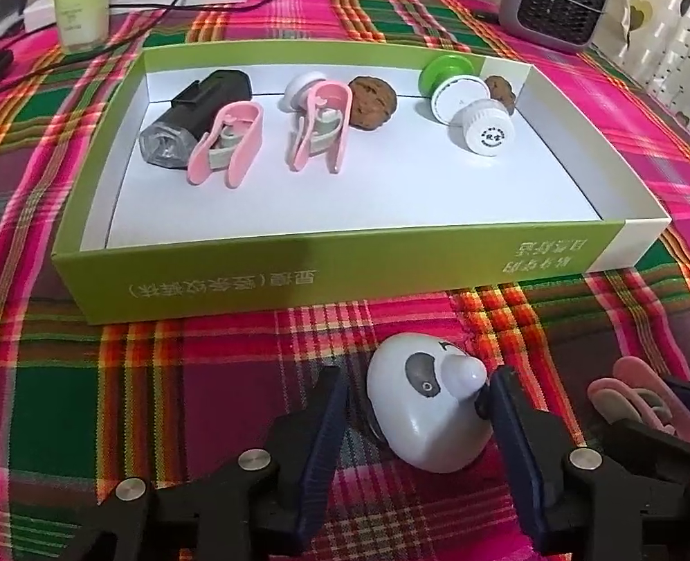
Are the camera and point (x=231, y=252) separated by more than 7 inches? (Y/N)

N

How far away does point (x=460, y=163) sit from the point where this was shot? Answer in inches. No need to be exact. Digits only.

8

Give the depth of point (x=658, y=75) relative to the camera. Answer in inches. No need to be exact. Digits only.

24

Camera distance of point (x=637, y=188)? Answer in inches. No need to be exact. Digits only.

7

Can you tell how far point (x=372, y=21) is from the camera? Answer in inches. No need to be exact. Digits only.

13

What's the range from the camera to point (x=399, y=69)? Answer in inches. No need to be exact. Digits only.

9

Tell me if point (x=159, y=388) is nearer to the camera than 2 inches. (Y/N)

N

